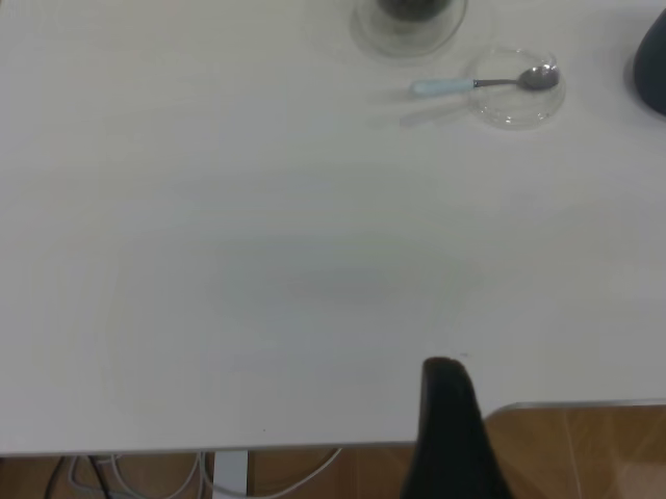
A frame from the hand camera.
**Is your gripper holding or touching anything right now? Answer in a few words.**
No, nothing visible.

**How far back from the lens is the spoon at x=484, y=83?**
~580 millimeters

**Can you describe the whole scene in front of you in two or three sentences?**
I'm looking down at a mostly empty white tabletop. Near the far edge of the view there is a spoon with a pale blue handle resting on a small clear dish, with part of a clear glass item holding something dark beside it and a dark object at the right. Below the table's near edge I can see a brown floor and some cables, and a dark, blurry shape rises from the bottom of the view.

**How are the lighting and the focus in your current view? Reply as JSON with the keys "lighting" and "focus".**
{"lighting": "dim and fairly even, with soft shadows", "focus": "slightly soft overall, with the dark shape at the bottom blurry"}

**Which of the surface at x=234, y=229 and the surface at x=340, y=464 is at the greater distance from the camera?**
the surface at x=340, y=464

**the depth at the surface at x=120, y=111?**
~568 millimeters

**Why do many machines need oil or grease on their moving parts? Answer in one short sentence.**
Lubrication reduces friction and wear between the moving parts.

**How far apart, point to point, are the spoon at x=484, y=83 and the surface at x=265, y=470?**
~1001 millimeters

